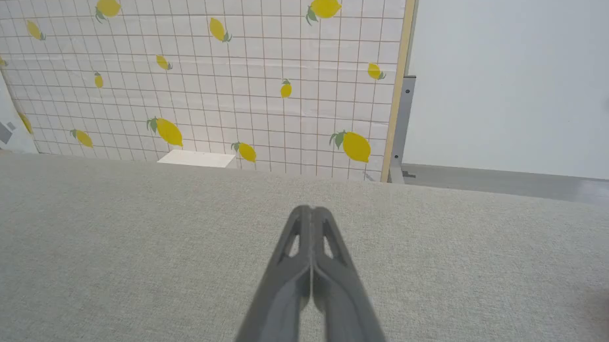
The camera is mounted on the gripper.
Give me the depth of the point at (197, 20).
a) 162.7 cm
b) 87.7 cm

b

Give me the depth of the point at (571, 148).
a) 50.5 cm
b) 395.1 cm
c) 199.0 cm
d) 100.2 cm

d

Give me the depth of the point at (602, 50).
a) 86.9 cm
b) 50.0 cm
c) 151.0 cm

a

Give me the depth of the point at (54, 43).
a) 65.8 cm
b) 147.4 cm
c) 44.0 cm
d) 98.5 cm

d

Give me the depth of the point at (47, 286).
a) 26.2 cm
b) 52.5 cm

a

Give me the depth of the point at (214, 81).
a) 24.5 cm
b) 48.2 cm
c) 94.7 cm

c

